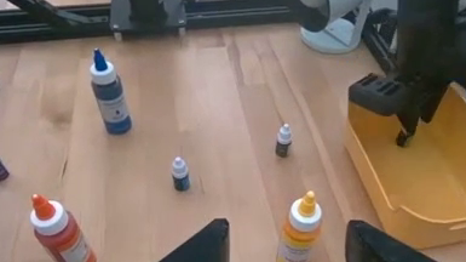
Right now, the orange bottle at (56, 228) is 11.2 inches from the gripper tips.
Taken left-right from the claw, the blue bottle at (104, 80) is located 7.2 inches to the left.
The side-to-side move that centers the gripper on the bin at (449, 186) is 9.2 inches to the right.
